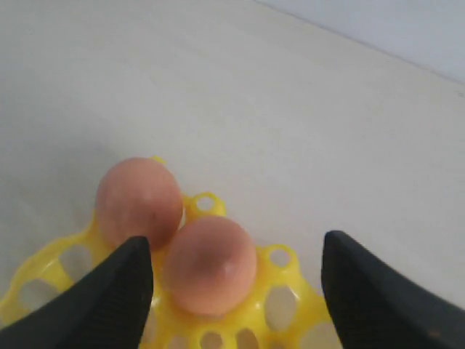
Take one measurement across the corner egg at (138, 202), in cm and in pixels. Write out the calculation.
Real span ≈ 4.2 cm
Edges: (96, 200), (182, 206)
Span in the image = √((182 − 96)² + (206 − 200)²) = 86 px
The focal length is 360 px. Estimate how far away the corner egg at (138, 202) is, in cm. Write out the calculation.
Distance = focal length × real span / span in the image = 360 × 4.2 / 86 = 17.6 cm
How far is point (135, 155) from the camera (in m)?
0.27
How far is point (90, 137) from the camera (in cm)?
27.5
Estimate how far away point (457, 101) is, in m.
0.29
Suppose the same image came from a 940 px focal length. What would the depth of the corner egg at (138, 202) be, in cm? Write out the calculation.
Distance = focal length × real span / span in the image = 940 × 4.2 / 86 = 45.9 cm
